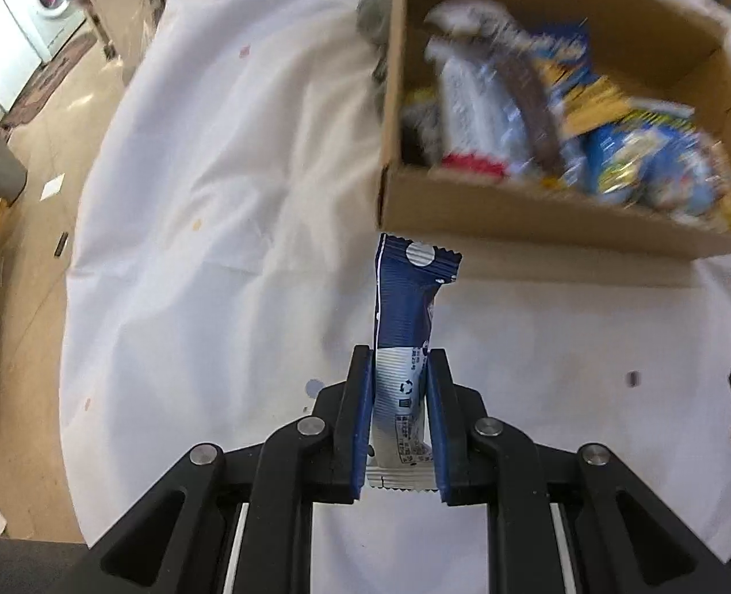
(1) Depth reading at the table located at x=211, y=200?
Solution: 21.3 cm
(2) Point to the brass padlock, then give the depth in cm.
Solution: I can't spot any brass padlock.
